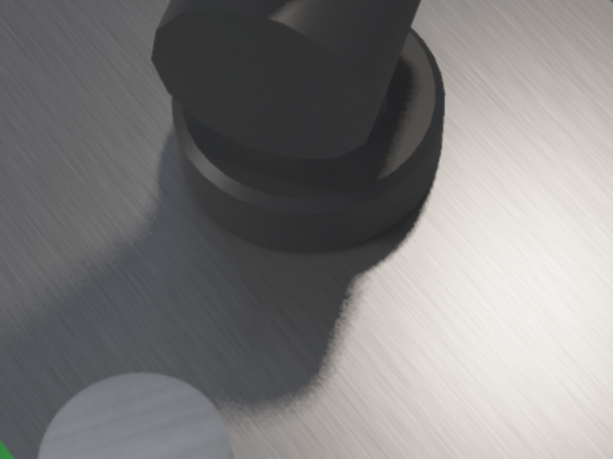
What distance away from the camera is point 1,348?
1.968ft

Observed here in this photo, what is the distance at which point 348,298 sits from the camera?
0.606 meters

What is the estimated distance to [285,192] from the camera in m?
0.590

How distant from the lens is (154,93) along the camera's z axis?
2.156 ft

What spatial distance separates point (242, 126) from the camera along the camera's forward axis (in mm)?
566

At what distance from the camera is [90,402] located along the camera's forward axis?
257 mm

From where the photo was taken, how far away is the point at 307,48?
1.684 feet

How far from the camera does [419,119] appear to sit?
23.80 inches

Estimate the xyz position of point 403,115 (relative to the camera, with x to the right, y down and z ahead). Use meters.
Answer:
(0.036, -0.043, 0.606)

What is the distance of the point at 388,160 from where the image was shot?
1.954 ft
